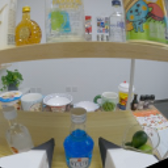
Query: please estimate depth for the point at (17, 38)
I need it in inches.
Result: 7 inches
Query: please estimate depth for the shelf seen at (71, 50)
I need it in inches.
Result: 3 inches
Query: please estimate depth for the amber bottle seen at (28, 29)
I need it in inches.
Result: 7 inches
Query: please estimate depth for the yellow cartoon-printed can seen at (145, 9)
I need it in inches.
Result: 3 inches
Query: please estimate depth for the small blue bottle seen at (79, 146)
I need it in inches.
Result: 5 inches
Query: please estimate depth for the point at (138, 34)
I need it in inches.
Result: 4 inches
